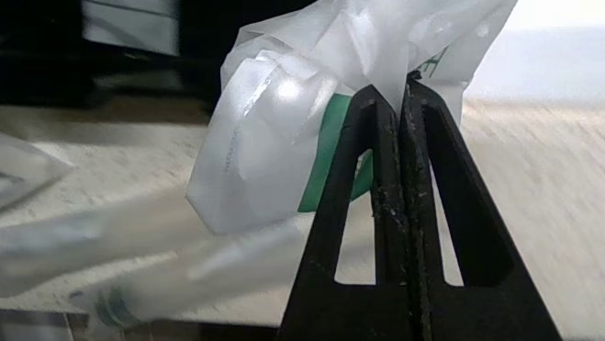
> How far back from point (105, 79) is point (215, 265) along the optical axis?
53 mm
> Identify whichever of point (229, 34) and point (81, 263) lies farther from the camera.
point (81, 263)
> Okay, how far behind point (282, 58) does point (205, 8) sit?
113 mm
